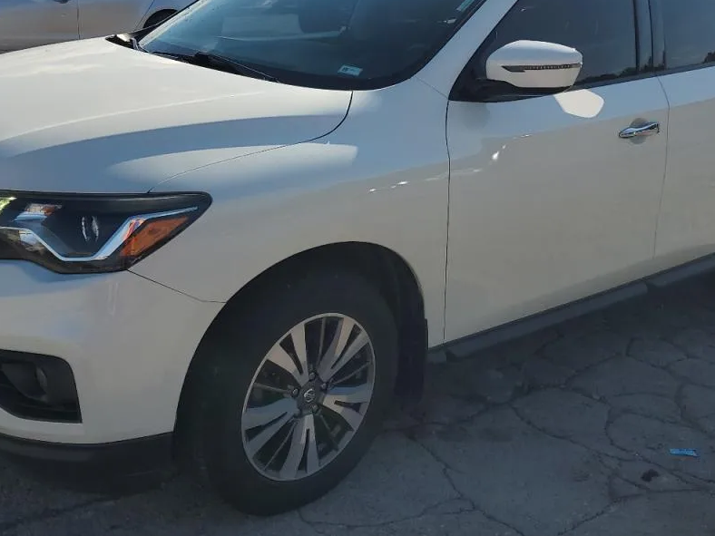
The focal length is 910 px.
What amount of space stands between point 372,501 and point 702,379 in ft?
6.13

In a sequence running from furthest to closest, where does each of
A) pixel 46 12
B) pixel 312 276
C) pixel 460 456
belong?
pixel 46 12, pixel 460 456, pixel 312 276

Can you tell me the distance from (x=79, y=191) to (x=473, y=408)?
201 cm

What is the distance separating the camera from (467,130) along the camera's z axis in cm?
306

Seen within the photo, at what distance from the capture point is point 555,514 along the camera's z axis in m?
3.12

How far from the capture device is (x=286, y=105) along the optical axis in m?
2.83

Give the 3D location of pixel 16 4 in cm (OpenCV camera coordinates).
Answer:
(-399, -308, 1053)

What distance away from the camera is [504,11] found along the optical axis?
323cm

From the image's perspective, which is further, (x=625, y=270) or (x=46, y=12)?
(x=46, y=12)

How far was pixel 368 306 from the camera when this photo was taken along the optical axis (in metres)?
2.93

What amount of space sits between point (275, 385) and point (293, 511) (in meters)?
0.49

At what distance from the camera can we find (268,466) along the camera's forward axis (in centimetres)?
291

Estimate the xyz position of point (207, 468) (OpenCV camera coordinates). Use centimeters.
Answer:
(-45, 59, 275)

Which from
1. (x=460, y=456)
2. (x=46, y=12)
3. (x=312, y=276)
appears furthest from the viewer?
(x=46, y=12)

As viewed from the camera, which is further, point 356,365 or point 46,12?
point 46,12

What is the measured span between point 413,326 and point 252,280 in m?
0.73

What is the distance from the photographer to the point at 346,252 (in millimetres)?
2900

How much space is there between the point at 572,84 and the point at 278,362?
4.78ft

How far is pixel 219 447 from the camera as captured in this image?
2.70m

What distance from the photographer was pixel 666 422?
12.4ft

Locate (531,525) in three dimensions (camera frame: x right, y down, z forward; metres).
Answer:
(0.57, 0.85, 3.06)

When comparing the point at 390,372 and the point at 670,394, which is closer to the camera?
the point at 390,372

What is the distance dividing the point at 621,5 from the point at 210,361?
2.28 metres
